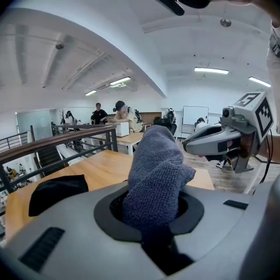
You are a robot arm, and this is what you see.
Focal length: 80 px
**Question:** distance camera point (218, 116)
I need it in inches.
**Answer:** That's 107 in.

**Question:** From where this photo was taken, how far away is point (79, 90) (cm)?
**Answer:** 441 cm from the camera.

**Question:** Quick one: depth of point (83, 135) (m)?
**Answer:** 0.74 m from the camera.

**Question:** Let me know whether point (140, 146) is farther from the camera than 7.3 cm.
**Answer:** Yes

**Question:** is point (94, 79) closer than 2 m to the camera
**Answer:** No

